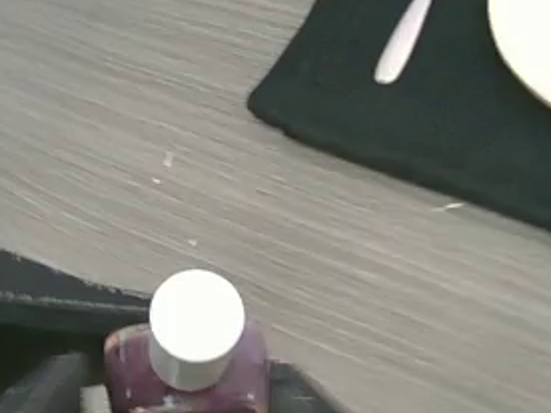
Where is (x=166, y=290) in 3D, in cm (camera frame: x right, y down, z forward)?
(-1.8, 1.4, 12.9)

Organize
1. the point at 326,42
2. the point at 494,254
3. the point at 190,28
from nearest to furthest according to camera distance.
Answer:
the point at 494,254
the point at 326,42
the point at 190,28

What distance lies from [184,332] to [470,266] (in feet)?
1.168

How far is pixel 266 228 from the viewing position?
0.494 meters

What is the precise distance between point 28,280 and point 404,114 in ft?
1.244

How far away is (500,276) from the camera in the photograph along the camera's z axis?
45.5cm

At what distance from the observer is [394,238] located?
0.477 meters

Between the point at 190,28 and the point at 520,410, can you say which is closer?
the point at 520,410

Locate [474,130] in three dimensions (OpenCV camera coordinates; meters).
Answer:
(0.117, -0.044, 0.492)

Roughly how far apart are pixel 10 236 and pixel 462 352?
0.303 metres

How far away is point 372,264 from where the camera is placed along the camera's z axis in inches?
18.55

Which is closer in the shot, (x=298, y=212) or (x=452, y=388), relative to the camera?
(x=452, y=388)

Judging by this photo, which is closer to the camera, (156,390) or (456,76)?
(156,390)

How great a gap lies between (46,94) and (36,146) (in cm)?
4.5

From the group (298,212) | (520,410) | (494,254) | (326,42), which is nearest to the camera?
(520,410)

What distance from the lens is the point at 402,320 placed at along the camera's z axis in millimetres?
452

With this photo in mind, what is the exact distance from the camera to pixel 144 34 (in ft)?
1.930

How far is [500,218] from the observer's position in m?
0.472

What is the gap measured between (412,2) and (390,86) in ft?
0.222

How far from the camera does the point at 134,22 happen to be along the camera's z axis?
59.5cm

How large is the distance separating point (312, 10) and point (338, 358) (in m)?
0.248

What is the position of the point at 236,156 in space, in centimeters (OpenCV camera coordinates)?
(-2.7, -3.2, 52.3)

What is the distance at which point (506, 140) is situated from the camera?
1.590 ft
